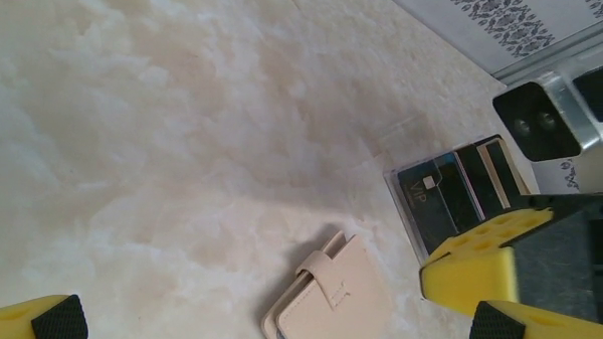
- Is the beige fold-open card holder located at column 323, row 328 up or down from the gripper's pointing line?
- down
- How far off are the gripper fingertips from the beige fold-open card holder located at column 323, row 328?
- 17.7 centimeters
